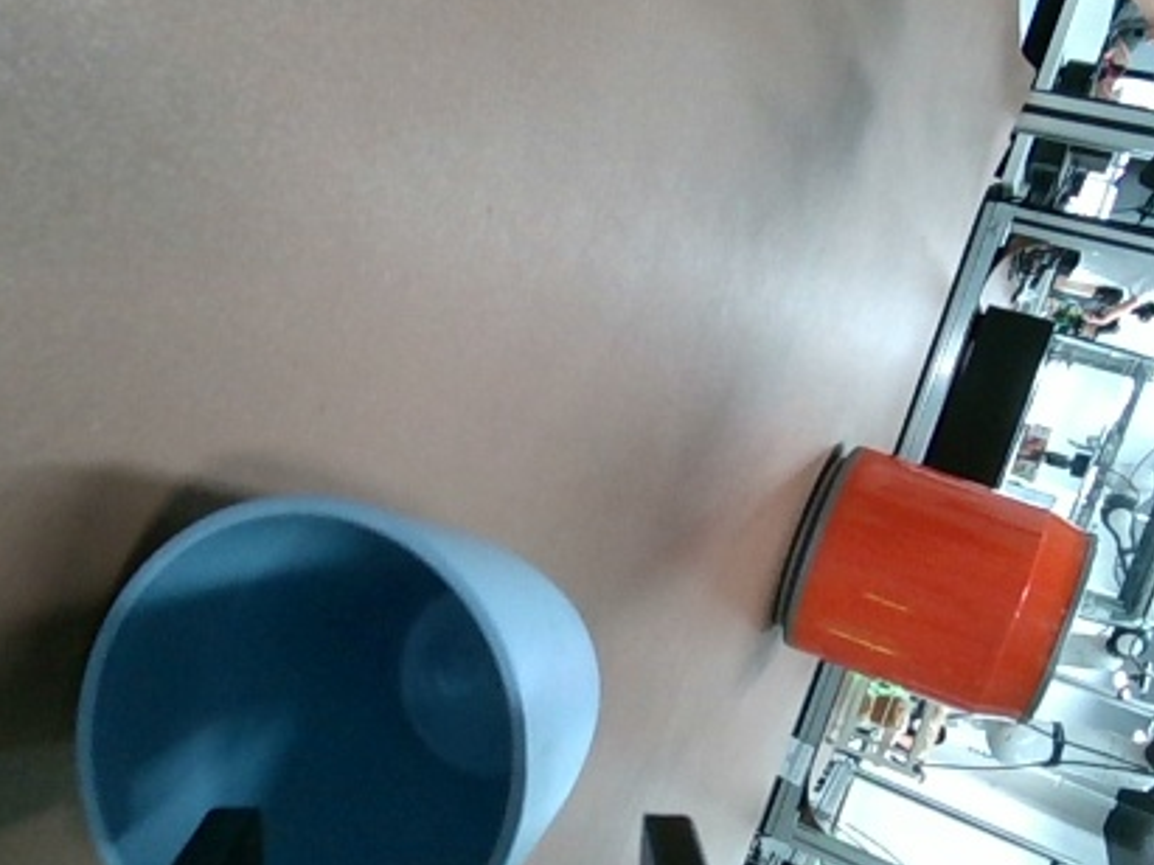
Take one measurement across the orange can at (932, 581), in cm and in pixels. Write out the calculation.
True span ~ 17.0 cm
Endpoints: (895, 682), (970, 483)
Apparent span = sqrt((970 - 895)**2 + (682 - 483)**2) = 213 px
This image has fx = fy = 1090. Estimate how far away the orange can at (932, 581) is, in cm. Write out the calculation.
Distance from the camera = focal length * true span / apparent span = 1090 * 17.0 / 213 = 87.0 cm
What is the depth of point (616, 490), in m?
0.409
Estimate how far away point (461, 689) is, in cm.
25.2
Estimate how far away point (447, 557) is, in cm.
16.7
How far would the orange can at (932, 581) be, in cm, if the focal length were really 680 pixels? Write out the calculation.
Distance from the camera = focal length * true span / apparent span = 680 * 17.0 / 213 = 54.3 cm
